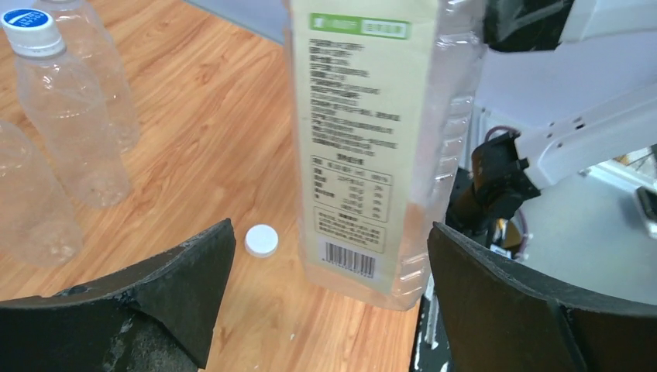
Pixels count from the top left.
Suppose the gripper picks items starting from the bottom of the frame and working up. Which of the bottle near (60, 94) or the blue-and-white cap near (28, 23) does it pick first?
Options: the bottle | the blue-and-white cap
the bottle
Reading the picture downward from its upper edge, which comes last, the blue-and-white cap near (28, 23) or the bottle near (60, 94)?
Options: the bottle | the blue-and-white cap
the bottle
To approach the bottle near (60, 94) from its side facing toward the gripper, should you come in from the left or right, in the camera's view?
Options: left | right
right
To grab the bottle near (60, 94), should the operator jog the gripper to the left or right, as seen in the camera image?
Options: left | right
left
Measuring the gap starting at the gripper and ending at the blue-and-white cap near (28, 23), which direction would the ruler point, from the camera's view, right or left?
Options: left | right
left
